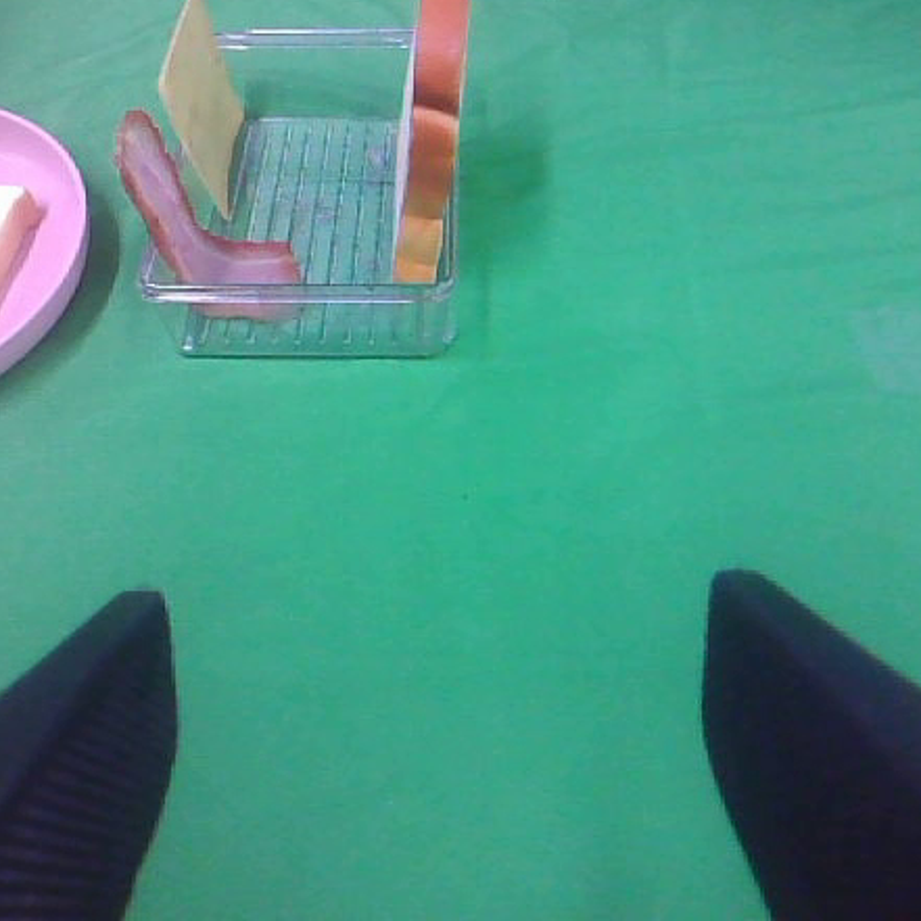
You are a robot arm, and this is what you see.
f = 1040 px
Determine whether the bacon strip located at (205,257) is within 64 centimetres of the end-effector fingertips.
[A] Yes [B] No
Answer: A
